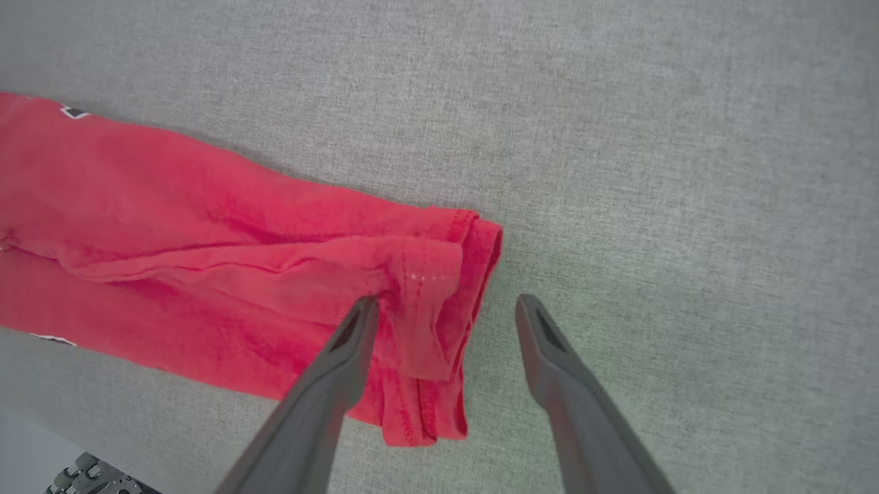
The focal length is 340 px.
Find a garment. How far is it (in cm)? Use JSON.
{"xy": [190, 261], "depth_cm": 14.6}
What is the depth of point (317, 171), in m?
0.160
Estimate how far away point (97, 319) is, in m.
0.173
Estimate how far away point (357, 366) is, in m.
0.084
